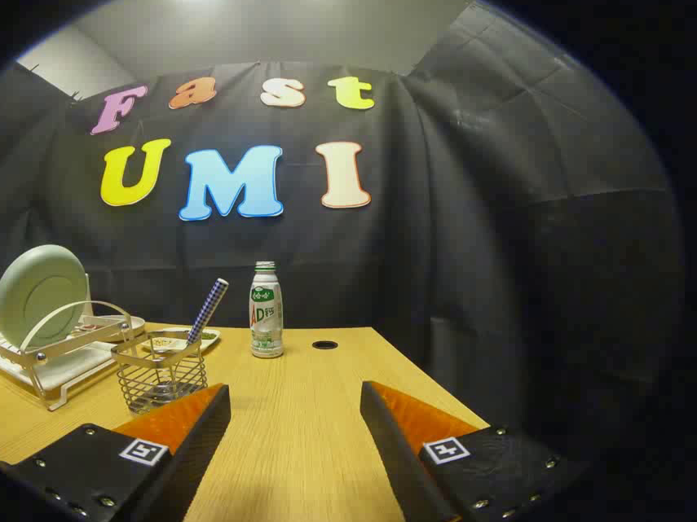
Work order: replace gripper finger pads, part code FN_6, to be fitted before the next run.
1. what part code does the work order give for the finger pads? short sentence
The part code for the finger pads is FN_6.
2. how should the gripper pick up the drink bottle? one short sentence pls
Grip it gently around the middle of its body and keep it upright while lifting.
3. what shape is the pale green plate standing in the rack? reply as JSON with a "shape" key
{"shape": "round"}
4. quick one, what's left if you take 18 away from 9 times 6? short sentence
The result is 36.
5. what is distance of the white drink bottle near 266,311 to the camera
Measure in millimetres. Digits only.
444
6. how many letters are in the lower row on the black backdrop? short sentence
There are three letters in the lower row.
